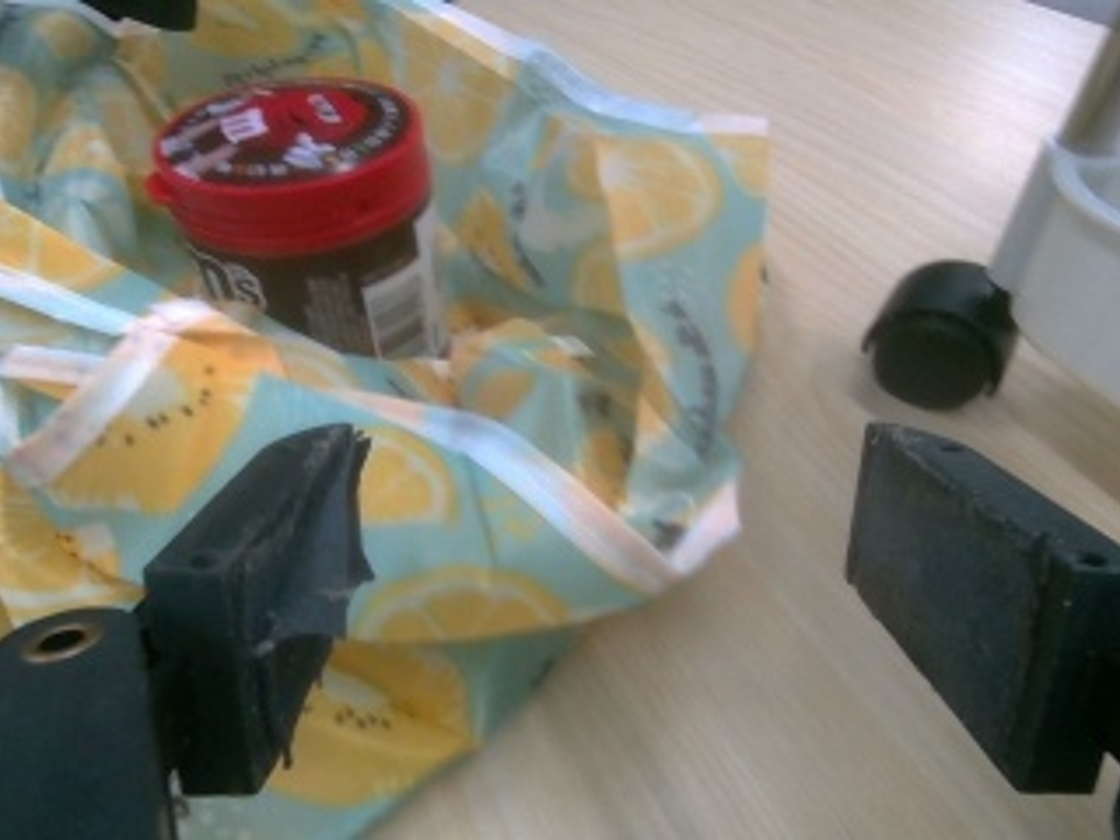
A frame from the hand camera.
<question>Grasp planning: width of the red lid? Reply in plain English.</question>
<answer>It's about 6.5 centimetres across.</answer>
